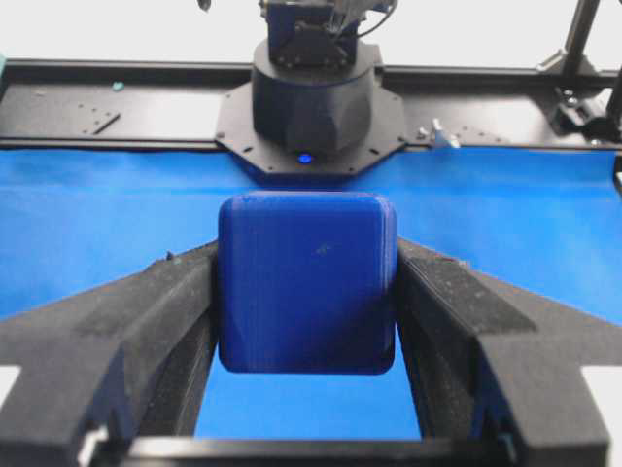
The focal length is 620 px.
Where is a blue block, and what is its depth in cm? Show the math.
Location: (307, 260)
Edges: (307, 192), (307, 373)
Size in pixels = 373 - 192 = 181 px
Real size ≈ 4.2 cm
Distance = focal length * real size / size in pixels = 620 * 4.2 / 181 = 14.4 cm
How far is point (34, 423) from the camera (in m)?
0.089
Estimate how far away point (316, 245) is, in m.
0.143
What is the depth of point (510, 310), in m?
0.103
